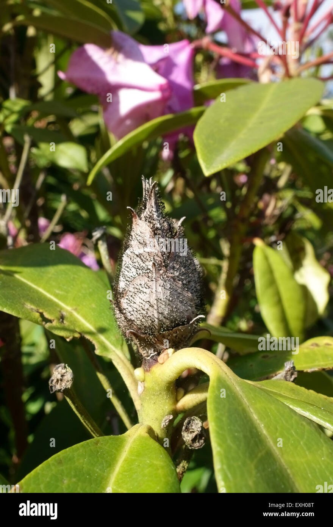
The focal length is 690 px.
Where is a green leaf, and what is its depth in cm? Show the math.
Location: (107, 467)
Edges: (19, 483), (171, 459)
Size in the image = √((171 - 19)² + (483 - 459)²) = 154 px
Actual size ≈ 2.6 cm
Depth = focal length × actual size / size in the image = 690 × 2.6 / 154 = 11.6 cm
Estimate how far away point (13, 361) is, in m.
0.195
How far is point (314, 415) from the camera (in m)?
0.123
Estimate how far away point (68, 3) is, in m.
0.205
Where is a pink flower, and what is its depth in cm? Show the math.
Location: (135, 80)
Edges: (58, 72), (192, 90)
Size in the image = √((192 - 58)² + (90 - 72)²) = 135 px
Actual size ≈ 3.9 cm
Depth = focal length × actual size / size in the image = 690 × 3.9 / 135 = 19.9 cm
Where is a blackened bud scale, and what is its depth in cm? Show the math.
Location: (156, 282)
Edges: (150, 179), (156, 359)
Size in the image = √((156 - 150)² + (359 - 179)²) = 180 px
Actual size ≈ 3.3 cm
Depth = focal length × actual size / size in the image = 690 × 3.3 / 180 = 12.7 cm
